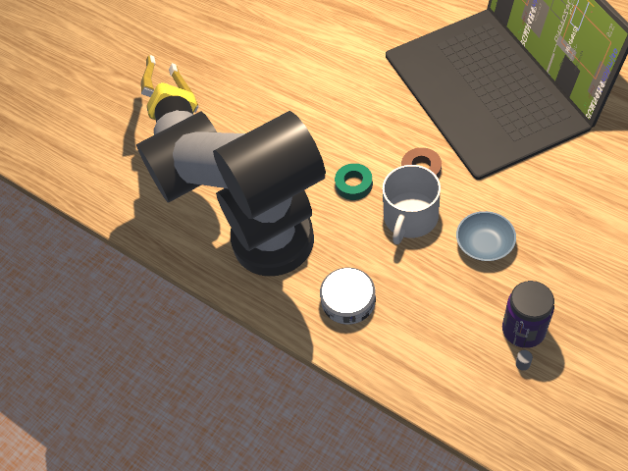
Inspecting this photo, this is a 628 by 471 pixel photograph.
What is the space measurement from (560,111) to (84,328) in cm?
124.1

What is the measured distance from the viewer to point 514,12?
4.852 ft

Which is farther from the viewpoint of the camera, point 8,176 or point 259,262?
point 8,176

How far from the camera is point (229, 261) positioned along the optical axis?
1326mm

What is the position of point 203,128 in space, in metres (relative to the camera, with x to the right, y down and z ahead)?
(-0.166, -0.161, 1.213)

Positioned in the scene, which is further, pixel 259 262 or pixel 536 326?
pixel 259 262

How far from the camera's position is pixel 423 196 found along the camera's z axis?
135.3cm

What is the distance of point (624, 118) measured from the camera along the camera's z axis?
1404mm

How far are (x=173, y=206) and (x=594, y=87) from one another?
73.0cm

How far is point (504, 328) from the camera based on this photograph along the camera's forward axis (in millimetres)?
1193

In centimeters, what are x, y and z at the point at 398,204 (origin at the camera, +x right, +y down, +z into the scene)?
(14.1, -5.1, 134.9)

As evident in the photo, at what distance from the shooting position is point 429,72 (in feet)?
4.878

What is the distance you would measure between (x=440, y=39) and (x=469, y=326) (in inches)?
23.07

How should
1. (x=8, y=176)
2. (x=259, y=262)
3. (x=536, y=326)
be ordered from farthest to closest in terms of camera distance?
(x=8, y=176) > (x=259, y=262) > (x=536, y=326)

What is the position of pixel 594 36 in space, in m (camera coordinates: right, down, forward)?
(0.445, -0.316, 1.304)

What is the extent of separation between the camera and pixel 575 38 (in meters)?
1.347

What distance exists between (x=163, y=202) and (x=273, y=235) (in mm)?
271

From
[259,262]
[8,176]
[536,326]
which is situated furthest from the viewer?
[8,176]

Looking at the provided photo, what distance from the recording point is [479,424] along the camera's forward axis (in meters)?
1.146

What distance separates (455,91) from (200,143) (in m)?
0.533

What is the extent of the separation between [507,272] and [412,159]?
0.832ft

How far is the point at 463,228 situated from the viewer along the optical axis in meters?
1.299
